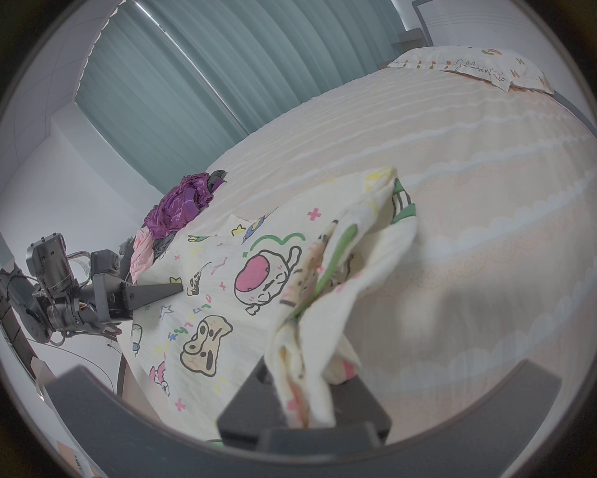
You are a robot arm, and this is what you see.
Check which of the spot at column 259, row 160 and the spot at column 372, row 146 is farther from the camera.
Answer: spot at column 259, row 160
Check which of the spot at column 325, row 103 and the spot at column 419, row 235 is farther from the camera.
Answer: spot at column 325, row 103
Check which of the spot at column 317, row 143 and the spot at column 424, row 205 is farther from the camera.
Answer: spot at column 317, row 143
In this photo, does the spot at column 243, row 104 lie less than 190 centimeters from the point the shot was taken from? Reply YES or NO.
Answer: YES.
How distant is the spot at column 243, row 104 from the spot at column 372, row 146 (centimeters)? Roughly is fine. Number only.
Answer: 150
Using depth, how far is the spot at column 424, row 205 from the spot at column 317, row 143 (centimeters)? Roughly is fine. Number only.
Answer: 24
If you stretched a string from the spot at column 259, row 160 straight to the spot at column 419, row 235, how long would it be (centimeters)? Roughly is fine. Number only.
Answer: 43
